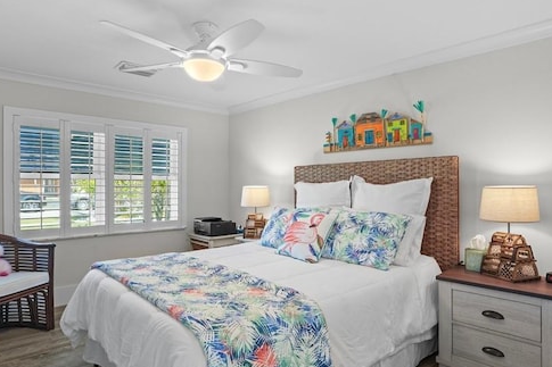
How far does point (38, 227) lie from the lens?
3797mm

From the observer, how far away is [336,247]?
112 inches

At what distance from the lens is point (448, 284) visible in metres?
2.53

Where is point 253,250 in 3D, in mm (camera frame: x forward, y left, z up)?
(3224, 200, -591)

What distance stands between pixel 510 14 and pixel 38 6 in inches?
119

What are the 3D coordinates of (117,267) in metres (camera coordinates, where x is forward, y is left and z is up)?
(2.55, 1.10, -0.59)

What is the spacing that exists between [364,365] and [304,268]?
29.5 inches

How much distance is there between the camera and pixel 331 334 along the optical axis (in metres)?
1.89

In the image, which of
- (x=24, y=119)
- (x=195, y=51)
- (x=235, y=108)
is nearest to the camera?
(x=195, y=51)

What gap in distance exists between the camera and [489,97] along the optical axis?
2.87 m

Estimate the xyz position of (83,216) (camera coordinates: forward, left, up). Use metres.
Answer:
(4.07, 2.13, -0.37)

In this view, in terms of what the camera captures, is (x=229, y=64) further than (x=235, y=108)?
No

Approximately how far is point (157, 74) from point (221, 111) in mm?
1606

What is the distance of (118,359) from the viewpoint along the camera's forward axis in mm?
1908

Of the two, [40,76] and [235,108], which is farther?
[235,108]

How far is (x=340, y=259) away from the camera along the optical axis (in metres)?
2.78

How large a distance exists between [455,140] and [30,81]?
4.10 metres

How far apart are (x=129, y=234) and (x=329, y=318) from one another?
3.23 metres

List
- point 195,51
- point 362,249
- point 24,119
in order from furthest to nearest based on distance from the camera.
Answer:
point 24,119 > point 362,249 > point 195,51

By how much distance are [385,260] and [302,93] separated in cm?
237

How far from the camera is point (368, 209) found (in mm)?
3176

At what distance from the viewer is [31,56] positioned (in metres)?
3.22

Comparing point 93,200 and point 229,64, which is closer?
point 229,64
